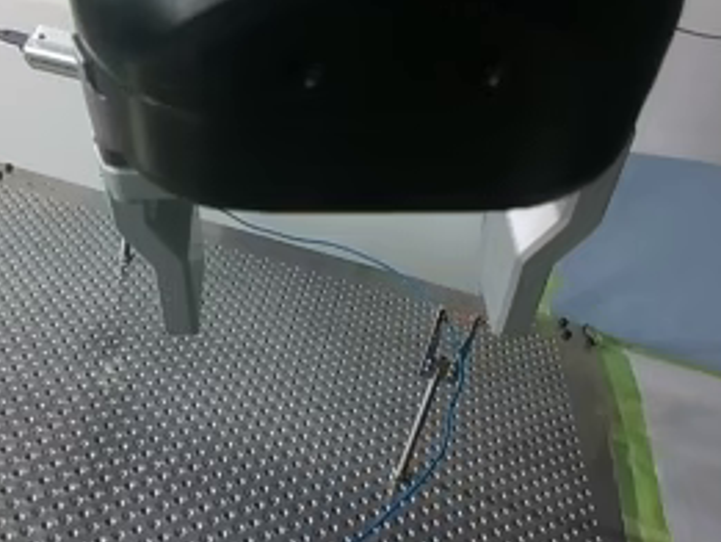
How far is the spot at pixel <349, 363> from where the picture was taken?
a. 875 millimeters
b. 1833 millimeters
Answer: a. 875 millimeters
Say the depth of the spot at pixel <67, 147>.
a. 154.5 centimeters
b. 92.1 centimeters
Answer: a. 154.5 centimeters
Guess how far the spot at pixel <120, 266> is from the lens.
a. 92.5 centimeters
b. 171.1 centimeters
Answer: a. 92.5 centimeters
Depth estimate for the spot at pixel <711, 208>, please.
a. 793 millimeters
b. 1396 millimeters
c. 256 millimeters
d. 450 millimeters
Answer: b. 1396 millimeters
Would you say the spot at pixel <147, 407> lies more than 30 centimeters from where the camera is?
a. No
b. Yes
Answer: b. Yes
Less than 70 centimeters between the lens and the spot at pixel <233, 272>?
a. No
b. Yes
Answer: a. No
